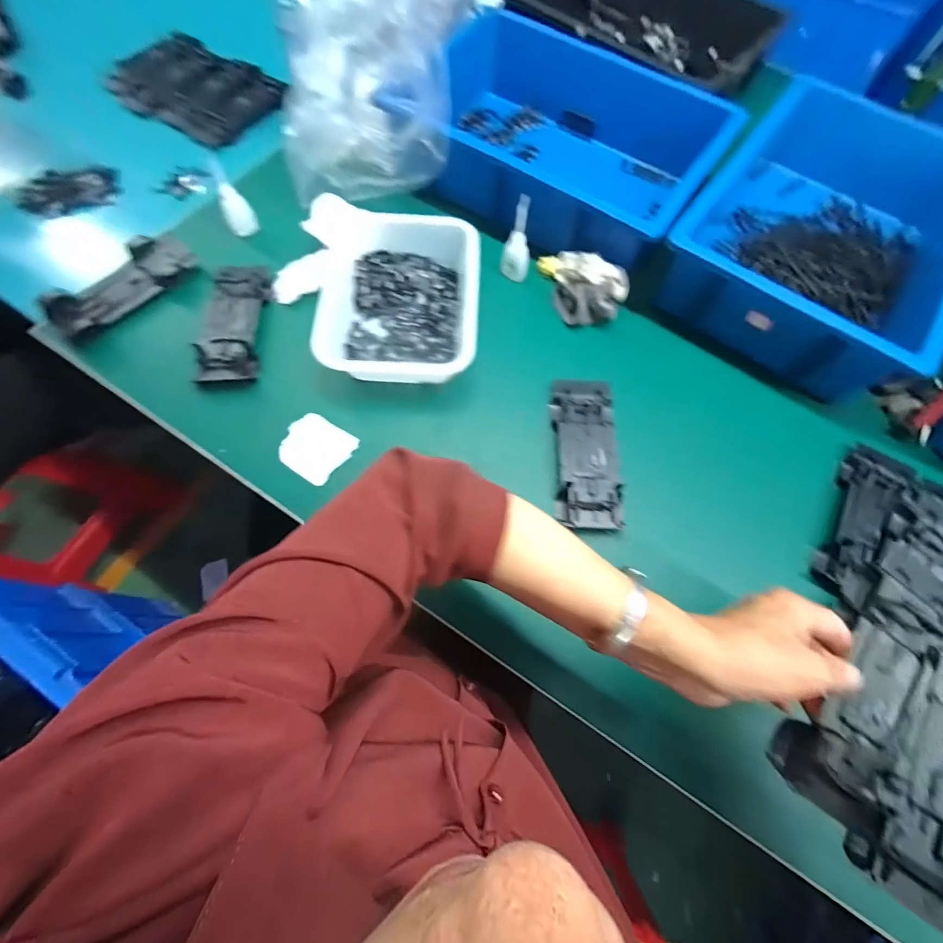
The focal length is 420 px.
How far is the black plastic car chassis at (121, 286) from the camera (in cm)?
56.5
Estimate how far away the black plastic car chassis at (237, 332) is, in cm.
54.7
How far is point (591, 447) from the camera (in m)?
0.489
